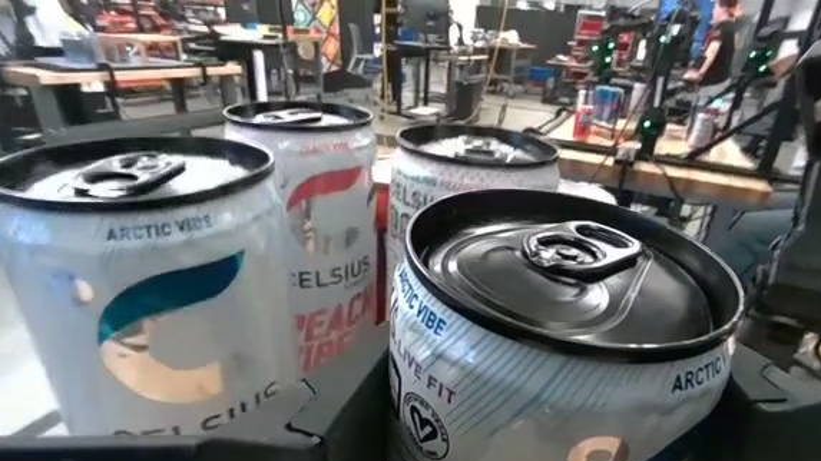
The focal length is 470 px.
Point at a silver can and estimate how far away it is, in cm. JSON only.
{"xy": [558, 357], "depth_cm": 6.1}
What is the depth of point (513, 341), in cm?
6.2
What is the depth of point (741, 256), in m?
1.70
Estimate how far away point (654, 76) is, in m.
1.49
